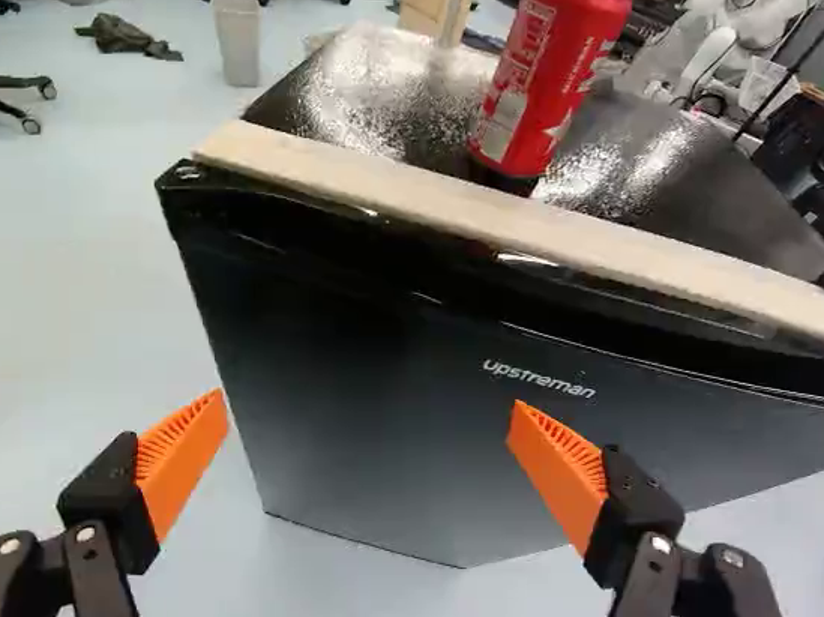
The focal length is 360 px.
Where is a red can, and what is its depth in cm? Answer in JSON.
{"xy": [574, 12], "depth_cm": 18.0}
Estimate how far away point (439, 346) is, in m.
0.238
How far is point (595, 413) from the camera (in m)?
0.252
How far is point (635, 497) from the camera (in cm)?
12.2
